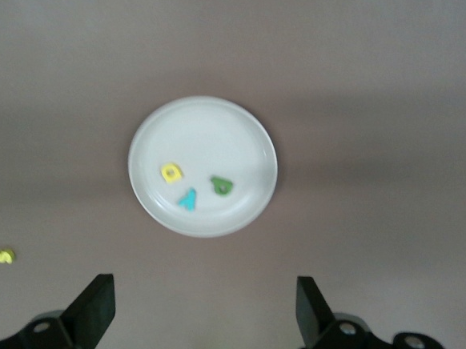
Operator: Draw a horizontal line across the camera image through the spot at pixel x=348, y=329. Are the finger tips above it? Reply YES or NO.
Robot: YES
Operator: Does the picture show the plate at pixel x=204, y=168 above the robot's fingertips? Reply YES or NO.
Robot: YES
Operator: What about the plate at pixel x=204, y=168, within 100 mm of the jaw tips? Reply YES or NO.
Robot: NO
